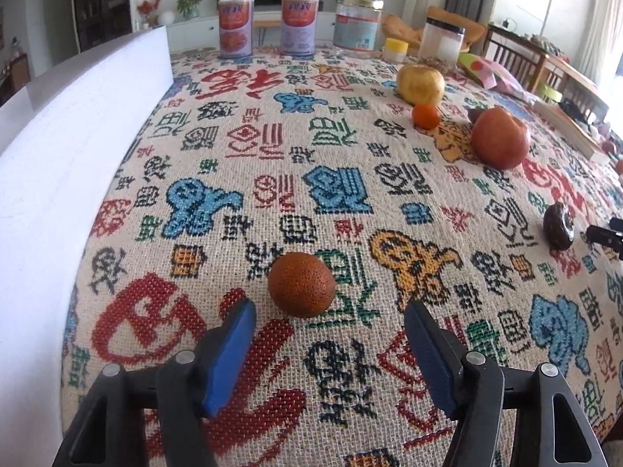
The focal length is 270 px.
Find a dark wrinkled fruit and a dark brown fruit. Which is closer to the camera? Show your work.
Dark wrinkled fruit: pixel (557, 224), depth ≈ 16.9 cm
Dark brown fruit: pixel (300, 283), depth ≈ 11.3 cm
Compare the depths: 11.3 < 16.9
Closer to the camera: dark brown fruit
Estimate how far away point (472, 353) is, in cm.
7.3
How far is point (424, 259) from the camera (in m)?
0.16
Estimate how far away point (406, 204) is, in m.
0.19
